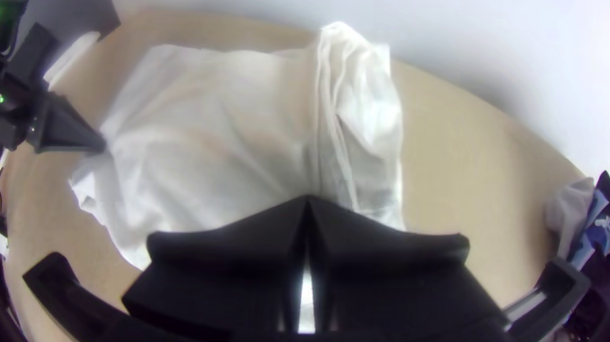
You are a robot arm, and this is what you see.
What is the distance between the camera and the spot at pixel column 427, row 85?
240 mm.
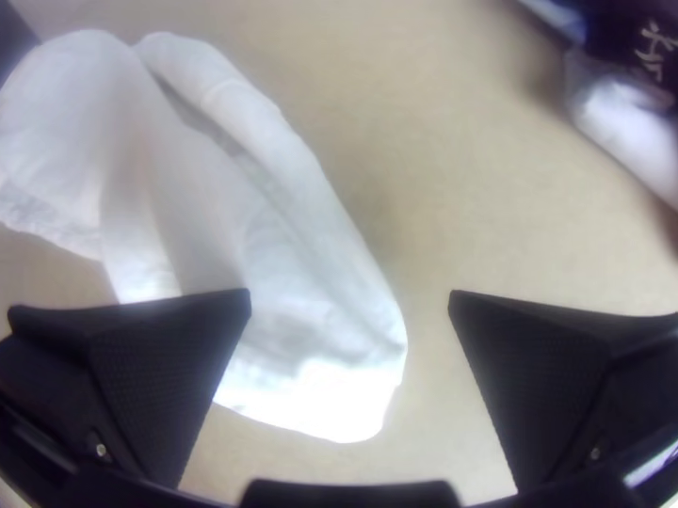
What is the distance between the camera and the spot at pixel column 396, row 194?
155 mm.
